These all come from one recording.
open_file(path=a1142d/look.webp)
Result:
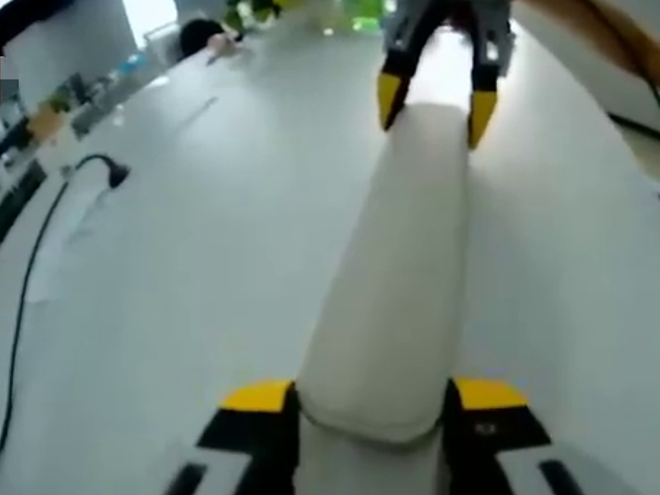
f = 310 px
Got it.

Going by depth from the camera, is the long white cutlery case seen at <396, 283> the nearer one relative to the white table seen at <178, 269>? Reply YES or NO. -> YES
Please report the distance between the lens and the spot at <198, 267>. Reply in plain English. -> The range from the camera to the spot at <198, 267> is 0.192 m.
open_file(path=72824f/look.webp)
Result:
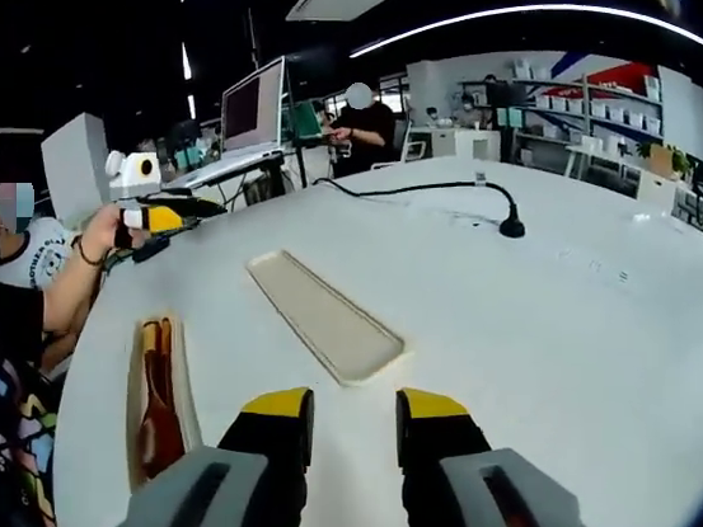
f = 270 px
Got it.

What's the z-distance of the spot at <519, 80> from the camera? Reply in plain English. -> Along the camera's viewing axis, the spot at <519, 80> is 3.176 m out.
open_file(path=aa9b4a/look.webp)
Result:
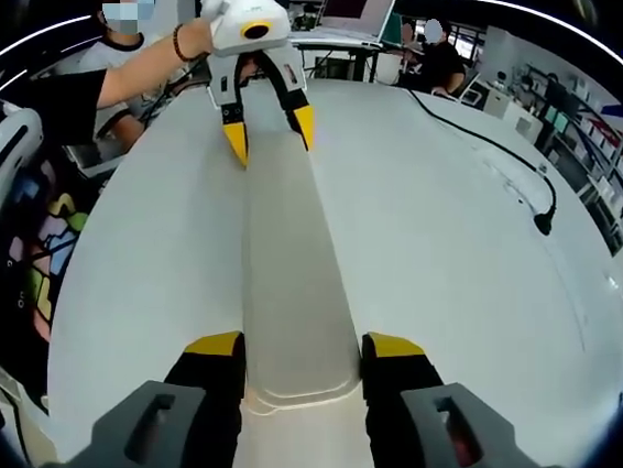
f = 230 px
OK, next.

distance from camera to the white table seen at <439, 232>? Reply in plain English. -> In this image, the depth of the white table seen at <439, 232> is roughly 0.195 m.
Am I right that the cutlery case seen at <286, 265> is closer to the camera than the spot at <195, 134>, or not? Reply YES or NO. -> YES
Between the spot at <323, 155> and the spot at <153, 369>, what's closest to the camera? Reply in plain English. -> Of the spot at <323, 155> and the spot at <153, 369>, the lower depth value goes to the spot at <153, 369>.
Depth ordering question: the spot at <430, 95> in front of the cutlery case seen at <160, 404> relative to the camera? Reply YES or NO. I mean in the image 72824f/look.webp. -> NO
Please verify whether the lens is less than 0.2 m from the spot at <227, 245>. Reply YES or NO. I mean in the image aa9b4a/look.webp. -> YES
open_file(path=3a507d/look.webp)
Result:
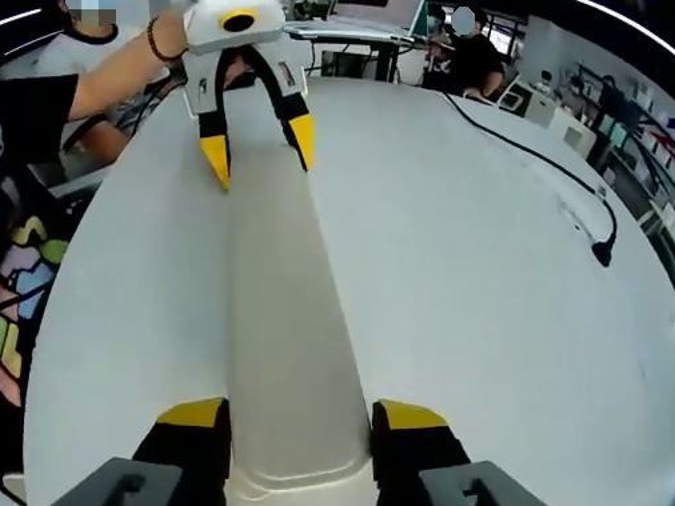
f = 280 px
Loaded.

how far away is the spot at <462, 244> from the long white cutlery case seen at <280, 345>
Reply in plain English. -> The estimated distance from the spot at <462, 244> to the long white cutlery case seen at <280, 345> is 0.172 m.
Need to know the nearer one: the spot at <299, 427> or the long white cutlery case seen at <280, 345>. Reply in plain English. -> Comparing the spot at <299, 427> with the long white cutlery case seen at <280, 345>, the nearer to the camera is the spot at <299, 427>.
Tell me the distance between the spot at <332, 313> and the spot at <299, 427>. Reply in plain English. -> The distance separating the spot at <332, 313> and the spot at <299, 427> is roughly 0.053 m.
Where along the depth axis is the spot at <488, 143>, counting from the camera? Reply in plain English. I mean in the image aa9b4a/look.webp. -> From the lens, the spot at <488, 143> is about 0.383 m away.
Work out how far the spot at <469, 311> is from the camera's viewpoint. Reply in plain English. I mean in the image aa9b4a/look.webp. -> Relative to the camera, the spot at <469, 311> sits at a depth of 0.145 m.
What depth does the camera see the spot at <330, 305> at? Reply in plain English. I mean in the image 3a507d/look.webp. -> From where the picture was taken, the spot at <330, 305> is about 0.129 m away.
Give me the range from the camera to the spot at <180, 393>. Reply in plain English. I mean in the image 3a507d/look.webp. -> The camera is separated from the spot at <180, 393> by 0.115 m.
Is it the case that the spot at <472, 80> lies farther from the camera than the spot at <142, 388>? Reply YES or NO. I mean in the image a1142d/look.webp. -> YES
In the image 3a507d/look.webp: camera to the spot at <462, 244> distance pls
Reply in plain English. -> The distance between the lens and the spot at <462, 244> is 0.218 m.
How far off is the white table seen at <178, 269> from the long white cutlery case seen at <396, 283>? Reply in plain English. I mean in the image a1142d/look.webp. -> Measured in 3D, the distance from the long white cutlery case seen at <396, 283> to the white table seen at <178, 269> is 0.157 m.
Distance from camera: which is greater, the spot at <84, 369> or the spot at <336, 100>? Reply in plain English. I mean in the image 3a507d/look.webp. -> For the spot at <84, 369> versus the spot at <336, 100>, the deeper object is the spot at <336, 100>.
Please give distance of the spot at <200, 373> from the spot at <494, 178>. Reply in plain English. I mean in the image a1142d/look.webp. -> The straight-line distance between the spot at <200, 373> and the spot at <494, 178> is 0.228 m.
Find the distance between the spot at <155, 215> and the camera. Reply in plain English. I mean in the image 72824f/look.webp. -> The camera is separated from the spot at <155, 215> by 0.231 m.
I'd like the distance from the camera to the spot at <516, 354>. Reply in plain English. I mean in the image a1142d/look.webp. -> The spot at <516, 354> has a depth from the camera of 0.115 m.
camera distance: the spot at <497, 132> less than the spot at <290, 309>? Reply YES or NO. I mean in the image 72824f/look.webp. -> NO
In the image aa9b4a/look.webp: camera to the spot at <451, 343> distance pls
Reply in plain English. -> Seen from the camera, the spot at <451, 343> lies at a depth of 0.130 m.
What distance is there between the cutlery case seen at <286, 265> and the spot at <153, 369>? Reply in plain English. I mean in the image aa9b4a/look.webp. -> The Euclidean distance from the cutlery case seen at <286, 265> to the spot at <153, 369> measures 0.112 m.
